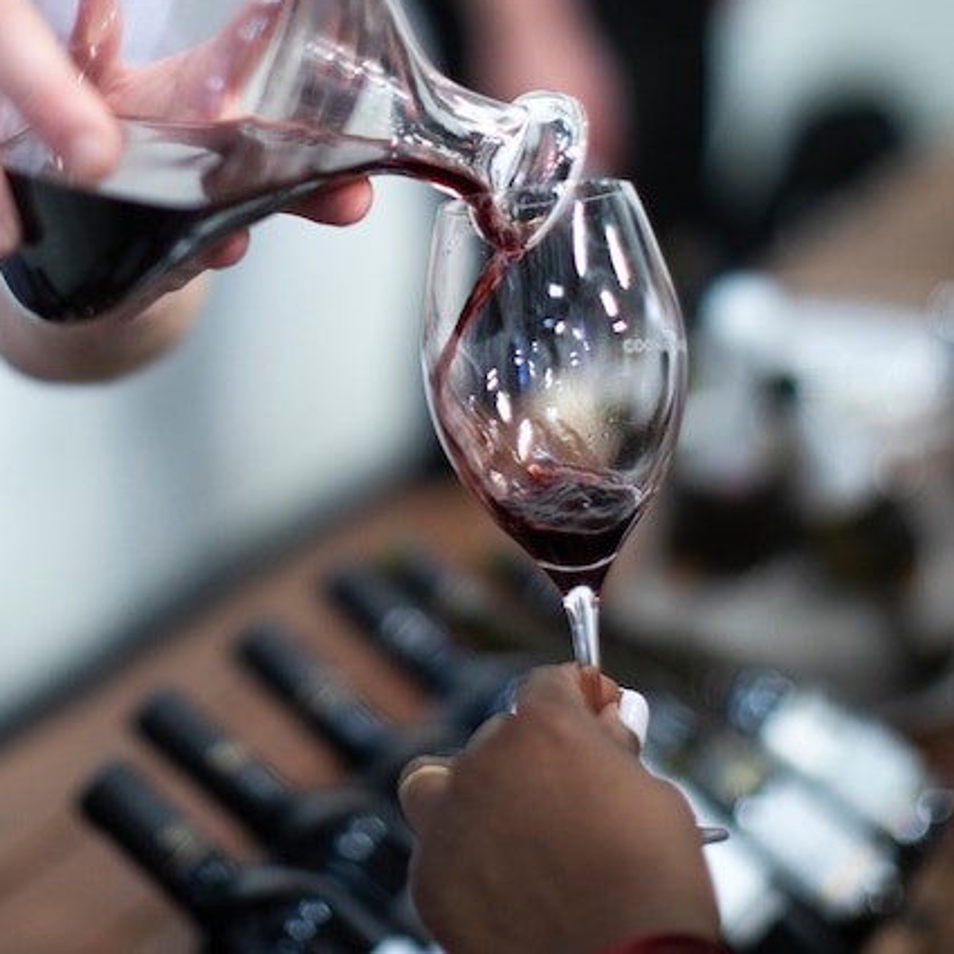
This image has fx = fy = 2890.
closer to camera: the glass decanter or the wine bottle at pixel 290,811? The glass decanter
